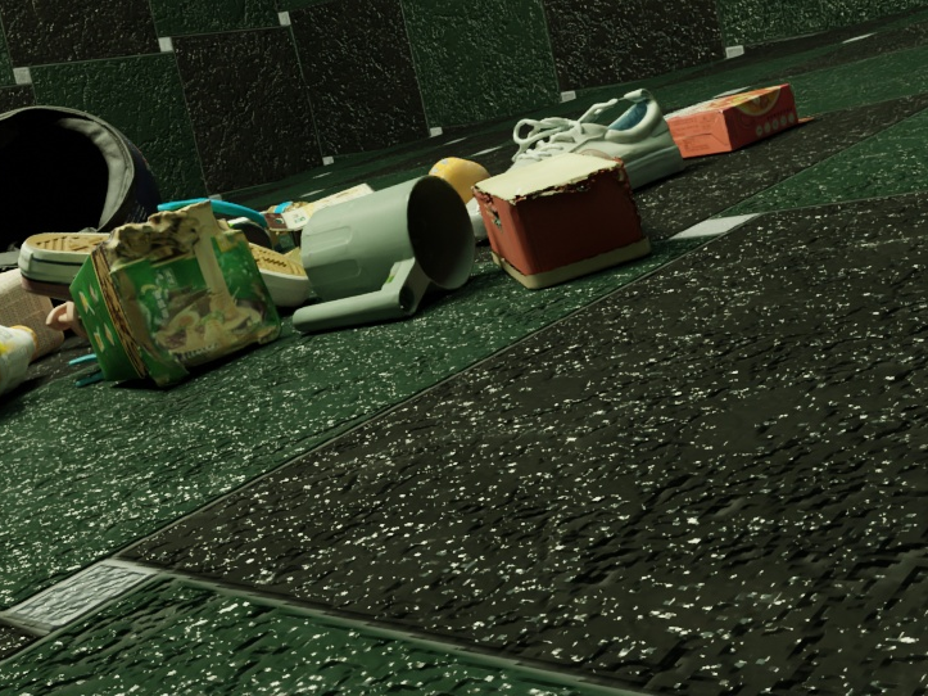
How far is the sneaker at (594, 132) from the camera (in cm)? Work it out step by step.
Opposite edges: (467, 205), (672, 136)
Actual span across the view ≈ 19.4 cm
Span in the image = √((672 − 467)² + (205 − 136)²) = 216 px
Focal length ≈ 1180 px
Depth = focal length × actual span ÷ span in the image = 1180 × 19.4 ÷ 216 = 106.0 cm
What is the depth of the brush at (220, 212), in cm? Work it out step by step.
Opposite edges: (161, 203), (300, 228)
Actual span across the view ≈ 16.6 cm
Span in the image = √((300 − 161)² + (228 − 203)²) = 141 px
Depth = focal length × actual span ÷ span in the image = 1180 × 16.6 ÷ 141 = 138.9 cm
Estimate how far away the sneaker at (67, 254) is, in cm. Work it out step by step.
Opposite edges: (17, 264), (306, 275)
Actual span across the view ≈ 24.1 cm
Span in the image = √((306 − 17)² + (275 − 264)²) = 289 px
Depth = focal length × actual span ÷ span in the image = 1180 × 24.1 ÷ 289 = 98.4 cm
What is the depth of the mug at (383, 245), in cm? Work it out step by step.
Opposite edges: (292, 315), (474, 256)
Actual span across the view ≈ 13.8 cm
Span in the image = √((474 − 292)² + (315 − 256)²) = 191 px
Depth = focal length × actual span ÷ span in the image = 1180 × 13.8 ÷ 191 = 85.3 cm
